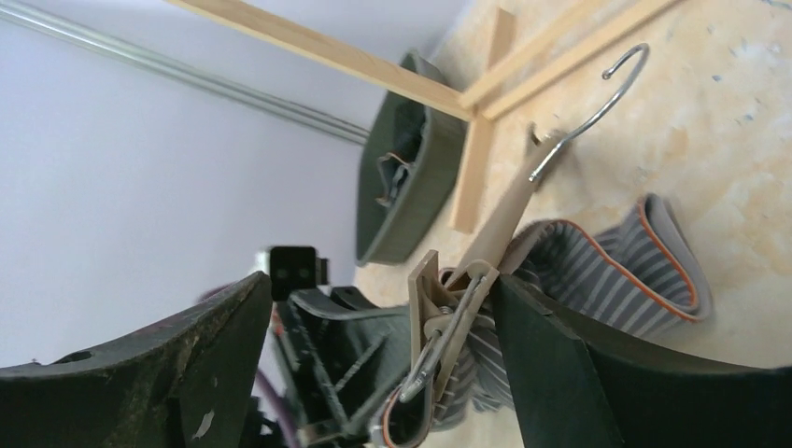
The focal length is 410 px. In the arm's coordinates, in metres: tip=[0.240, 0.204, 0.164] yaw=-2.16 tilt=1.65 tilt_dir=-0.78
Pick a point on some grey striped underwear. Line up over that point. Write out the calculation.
Grey striped underwear: at (622, 274)
Spot straight below the gripper: (683, 374)
Offset right in the picture ≈ 0.020 m (measured in the arm's xy plane; from this camera angle, the point appears left of the landing spot)
Offset up in the picture ≈ 0.031 m
Picture right, in the arm's axes = (cos(yaw), sin(yaw)) = (cos(-2.16), sin(-2.16)) = (-0.556, -0.831)
Picture up, in the arm's axes = (-sin(yaw), cos(yaw)) = (0.831, -0.556)
Move = offset right × picture right + offset up × picture up = 0.020 × (-0.556, -0.831) + 0.031 × (0.831, -0.556) = (0.015, -0.034) m
Goal = tip + move = (0.240, 0.204) + (0.015, -0.034) = (0.255, 0.170) m
Length of the move = √(0.015² + (-0.034)²) = 0.037 m
Lined up already (within 0.02 m)? 0.037 ≥ 0.02, so no
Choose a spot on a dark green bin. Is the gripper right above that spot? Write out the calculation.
Dark green bin: at (391, 228)
Spot straight below the gripper: (683, 374)
Offset right in the picture ≈ -0.183 m
Offset up in the picture ≈ 0.292 m
Picture right, in the arm's axes = (cos(yaw), sin(yaw)) = (cos(-2.16), sin(-2.16)) = (-0.556, -0.831)
Picture up, in the arm's axes = (-sin(yaw), cos(yaw)) = (0.831, -0.556)
Move = offset right × picture right + offset up × picture up = -0.183 × (-0.556, -0.831) + 0.292 × (0.831, -0.556) = (0.344, -0.010) m
Goal = tip + move = (0.240, 0.204) + (0.344, -0.010) = (0.584, 0.194) m
Length of the move = √(0.344² + (-0.010)²) = 0.344 m
Lined up (within 0.02 m)? 0.344 ≥ 0.02, so no
